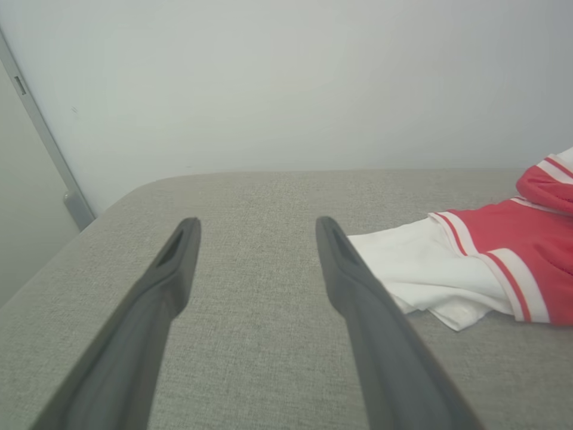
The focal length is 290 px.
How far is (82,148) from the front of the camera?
0.660 meters

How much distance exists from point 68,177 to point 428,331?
830 mm

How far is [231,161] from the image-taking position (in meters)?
0.615

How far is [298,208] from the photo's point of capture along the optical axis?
33.3cm

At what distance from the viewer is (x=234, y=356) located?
19.6 centimetres

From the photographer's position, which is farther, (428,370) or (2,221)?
(2,221)

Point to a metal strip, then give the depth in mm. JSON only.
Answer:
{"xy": [37, 119], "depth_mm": 606}

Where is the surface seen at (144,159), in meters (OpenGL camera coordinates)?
(-0.328, 0.128, -0.649)

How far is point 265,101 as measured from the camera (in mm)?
530

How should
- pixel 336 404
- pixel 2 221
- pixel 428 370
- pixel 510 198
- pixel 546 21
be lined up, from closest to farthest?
pixel 428 370, pixel 336 404, pixel 510 198, pixel 546 21, pixel 2 221

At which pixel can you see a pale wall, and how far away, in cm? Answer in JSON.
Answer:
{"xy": [277, 77], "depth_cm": 50.4}

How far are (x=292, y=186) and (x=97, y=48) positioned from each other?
1.570 ft

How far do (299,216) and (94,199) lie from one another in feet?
2.246

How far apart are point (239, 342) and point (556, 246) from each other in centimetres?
21.6

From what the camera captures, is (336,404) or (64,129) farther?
(64,129)

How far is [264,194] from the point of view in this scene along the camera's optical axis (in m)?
0.370

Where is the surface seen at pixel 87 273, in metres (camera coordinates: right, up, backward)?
(-0.201, -0.060, -0.283)

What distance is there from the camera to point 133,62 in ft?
1.716

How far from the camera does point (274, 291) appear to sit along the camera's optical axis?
0.235 meters
